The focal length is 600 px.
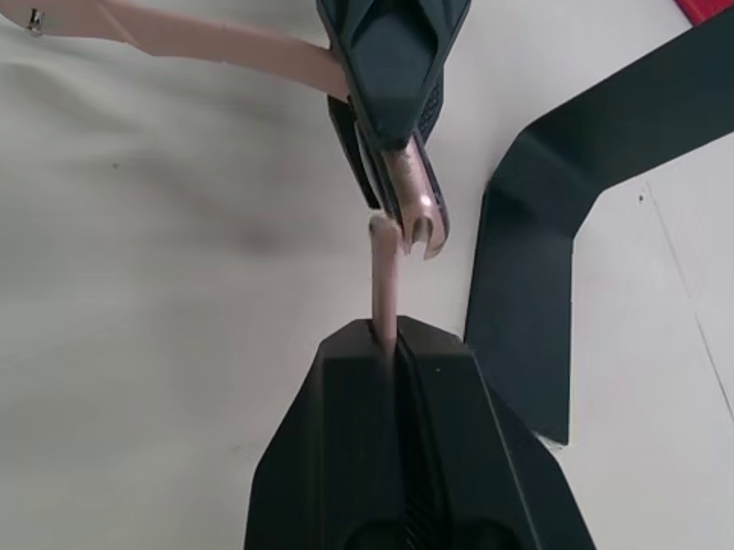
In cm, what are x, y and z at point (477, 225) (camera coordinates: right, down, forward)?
(4.5, -2.0, 25.4)

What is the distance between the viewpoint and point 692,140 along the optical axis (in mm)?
232

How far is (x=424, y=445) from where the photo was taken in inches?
2.57

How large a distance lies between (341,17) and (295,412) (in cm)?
7.0

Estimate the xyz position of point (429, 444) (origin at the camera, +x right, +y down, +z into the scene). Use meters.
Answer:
(0.007, 0.018, 0.065)

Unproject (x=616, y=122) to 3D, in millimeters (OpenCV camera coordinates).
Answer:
(93, -57, 232)

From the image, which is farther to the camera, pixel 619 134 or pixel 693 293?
pixel 693 293

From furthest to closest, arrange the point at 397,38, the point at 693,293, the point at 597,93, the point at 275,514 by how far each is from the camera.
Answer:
the point at 693,293 → the point at 597,93 → the point at 397,38 → the point at 275,514

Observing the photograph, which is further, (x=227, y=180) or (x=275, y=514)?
(x=227, y=180)

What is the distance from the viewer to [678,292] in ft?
1.075

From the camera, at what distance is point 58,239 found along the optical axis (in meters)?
0.147

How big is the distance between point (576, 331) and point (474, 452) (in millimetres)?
219

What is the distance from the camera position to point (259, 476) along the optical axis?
0.066 metres

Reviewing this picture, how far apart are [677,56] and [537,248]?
0.088m

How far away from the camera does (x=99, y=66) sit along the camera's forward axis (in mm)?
170

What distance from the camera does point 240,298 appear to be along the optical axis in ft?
0.562

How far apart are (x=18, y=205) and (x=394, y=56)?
102 mm

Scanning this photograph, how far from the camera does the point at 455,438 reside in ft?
0.215

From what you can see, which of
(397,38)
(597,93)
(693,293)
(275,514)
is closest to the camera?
(275,514)

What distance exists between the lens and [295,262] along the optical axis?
187 mm

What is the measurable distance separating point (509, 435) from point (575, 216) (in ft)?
0.721

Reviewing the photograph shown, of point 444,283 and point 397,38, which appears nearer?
point 397,38

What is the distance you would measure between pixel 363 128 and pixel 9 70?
0.108 m
